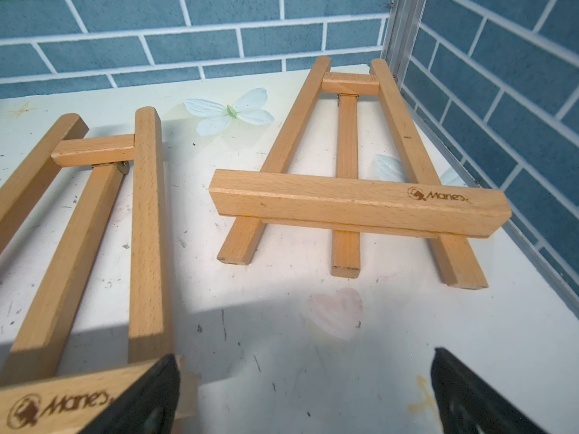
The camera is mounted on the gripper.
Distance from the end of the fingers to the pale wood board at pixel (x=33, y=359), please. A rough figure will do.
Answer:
157 millimeters
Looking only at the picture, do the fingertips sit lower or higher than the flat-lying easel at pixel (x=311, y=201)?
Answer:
lower
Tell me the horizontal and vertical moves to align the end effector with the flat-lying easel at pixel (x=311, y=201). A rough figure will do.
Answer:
right: 7 millimeters and up: 20 millimeters
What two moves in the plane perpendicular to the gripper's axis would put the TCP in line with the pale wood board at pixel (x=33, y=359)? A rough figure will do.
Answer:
left: 148 millimeters and down: 41 millimeters
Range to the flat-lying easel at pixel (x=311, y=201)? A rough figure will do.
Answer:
170 millimeters
